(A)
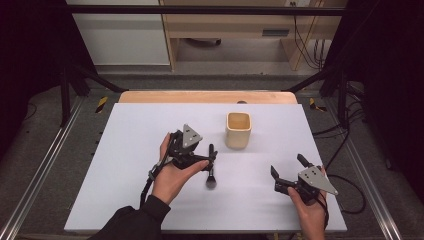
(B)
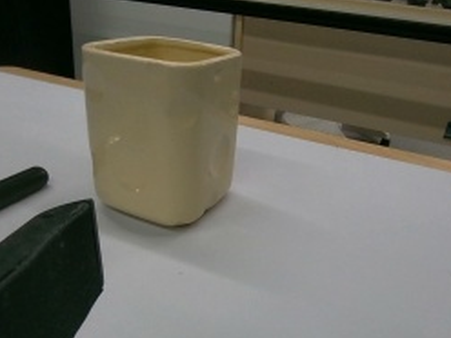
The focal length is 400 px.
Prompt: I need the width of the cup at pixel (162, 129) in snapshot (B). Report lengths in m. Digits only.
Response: 0.095

